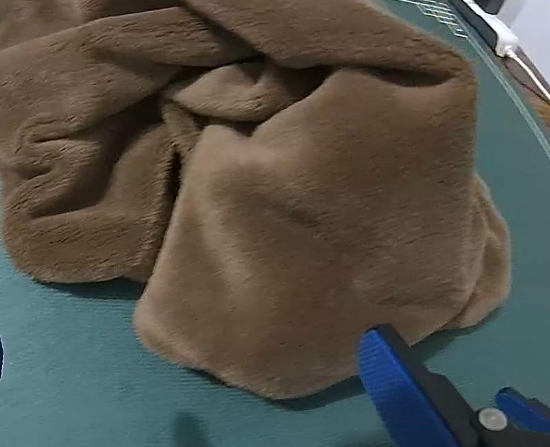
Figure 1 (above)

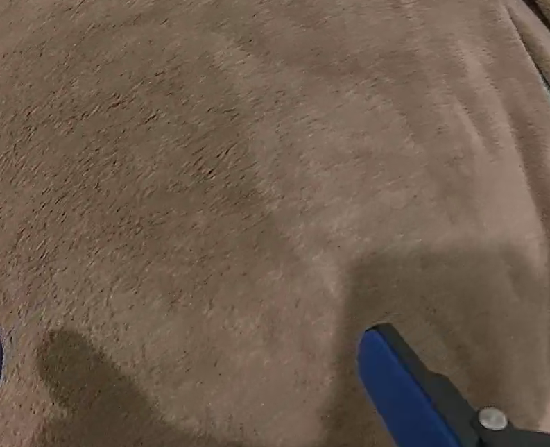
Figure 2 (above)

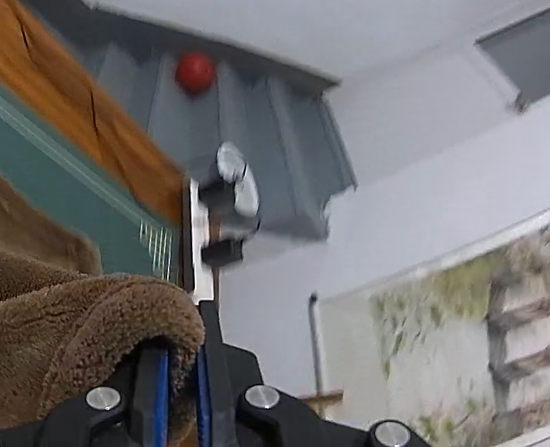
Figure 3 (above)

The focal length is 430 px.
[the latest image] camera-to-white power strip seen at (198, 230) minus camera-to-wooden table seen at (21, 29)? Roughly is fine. 25 centimeters
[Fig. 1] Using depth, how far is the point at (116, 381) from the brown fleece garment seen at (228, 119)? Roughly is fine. 14 centimeters
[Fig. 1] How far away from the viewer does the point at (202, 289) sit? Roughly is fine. 18 centimeters
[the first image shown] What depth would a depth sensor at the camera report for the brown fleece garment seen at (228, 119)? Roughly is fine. 18 centimeters
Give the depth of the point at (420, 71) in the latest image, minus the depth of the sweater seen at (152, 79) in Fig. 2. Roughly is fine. 195 centimeters
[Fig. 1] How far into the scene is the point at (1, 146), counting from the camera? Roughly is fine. 19 centimeters
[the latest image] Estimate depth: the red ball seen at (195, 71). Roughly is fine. 193 centimeters
